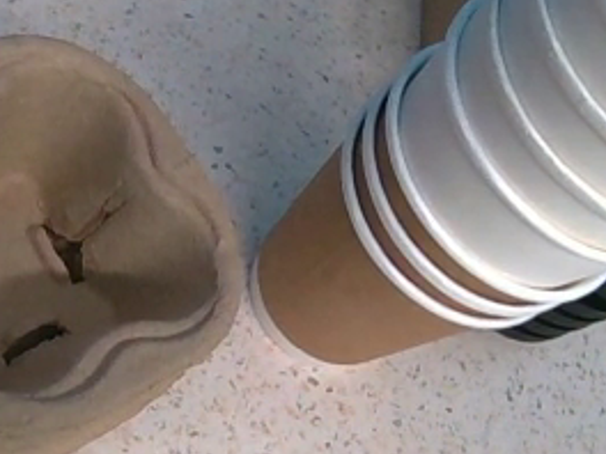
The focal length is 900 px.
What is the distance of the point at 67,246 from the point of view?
26.5cm

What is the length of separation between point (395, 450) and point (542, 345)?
4.06 inches

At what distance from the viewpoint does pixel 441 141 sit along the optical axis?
258 millimetres

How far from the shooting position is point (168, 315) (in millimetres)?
239

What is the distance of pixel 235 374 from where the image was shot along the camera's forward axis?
0.340m

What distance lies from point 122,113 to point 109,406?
90mm

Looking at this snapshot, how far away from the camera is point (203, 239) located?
0.249 meters

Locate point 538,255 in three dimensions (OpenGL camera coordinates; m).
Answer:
(0.064, -0.008, -0.261)

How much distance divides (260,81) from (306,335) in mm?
128

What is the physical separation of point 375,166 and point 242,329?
0.099m

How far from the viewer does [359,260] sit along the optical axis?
0.987 feet

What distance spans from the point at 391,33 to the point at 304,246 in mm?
185

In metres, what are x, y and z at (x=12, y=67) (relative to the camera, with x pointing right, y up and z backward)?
(-0.080, 0.044, -0.239)

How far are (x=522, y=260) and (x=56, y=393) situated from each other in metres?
0.137

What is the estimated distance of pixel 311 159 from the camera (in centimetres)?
40.8

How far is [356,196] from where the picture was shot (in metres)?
0.294

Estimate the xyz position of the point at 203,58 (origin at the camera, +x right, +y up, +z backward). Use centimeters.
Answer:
(-4.6, 7.5, -40.3)

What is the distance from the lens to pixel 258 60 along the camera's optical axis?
16.49 inches
